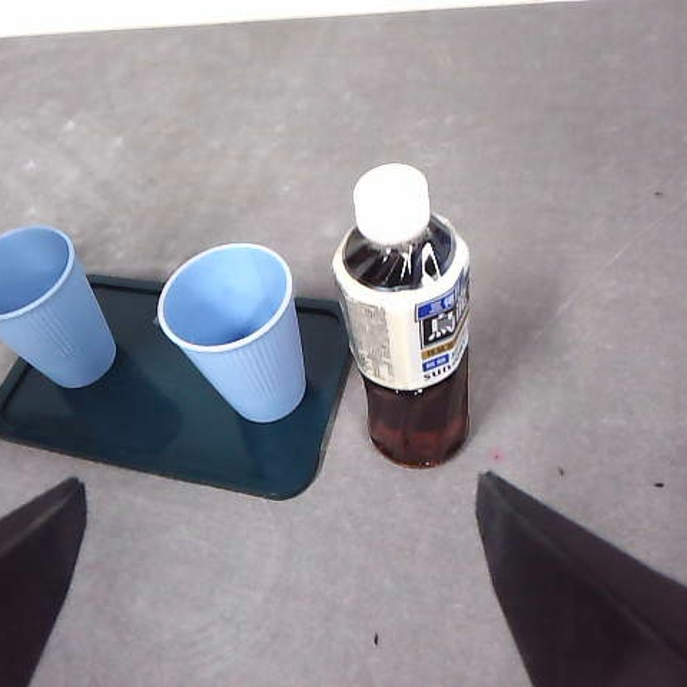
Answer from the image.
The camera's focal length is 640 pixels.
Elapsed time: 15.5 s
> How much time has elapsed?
15.5 seconds
> How far should you strafe to line up with the tray seen at column 85, row 415? A rough figure will do.
left: 15 centimeters
> Along the gripper's pointing direction, how far is the fingertip plane from the tray seen at column 85, row 415? A rough figure will do.
33 centimeters
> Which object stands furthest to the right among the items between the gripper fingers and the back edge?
A plastic drink bottle
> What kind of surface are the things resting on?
They are on a flat, grey surface.
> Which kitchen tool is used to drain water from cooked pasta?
A colander
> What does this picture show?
Two blue cups on a dark tray beside a bottle of dark drink with a white cap, seen between two black gripper fingers.
